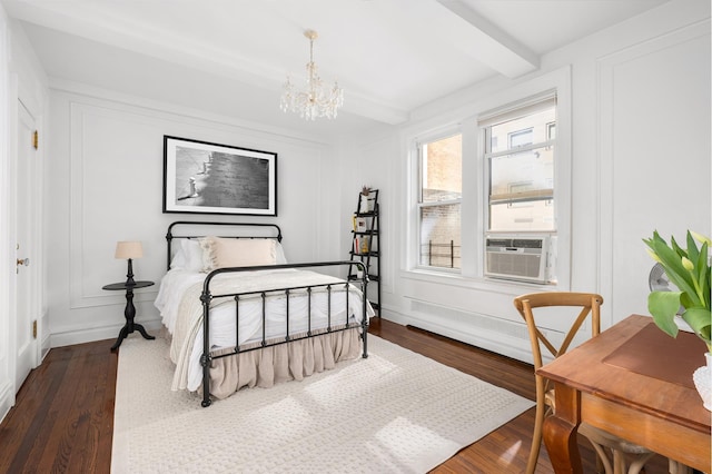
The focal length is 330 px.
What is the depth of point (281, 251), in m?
4.316
